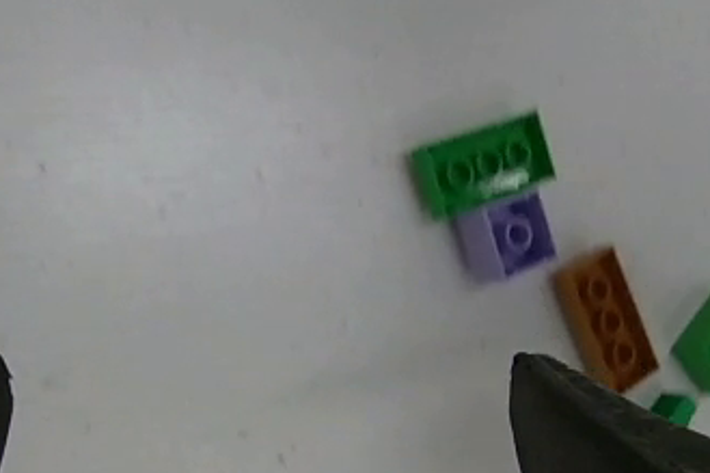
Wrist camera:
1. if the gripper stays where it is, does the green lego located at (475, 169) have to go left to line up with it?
yes
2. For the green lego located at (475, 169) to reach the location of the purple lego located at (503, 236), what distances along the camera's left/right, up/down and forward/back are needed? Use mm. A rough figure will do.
10 mm right; 29 mm down; 9 mm back
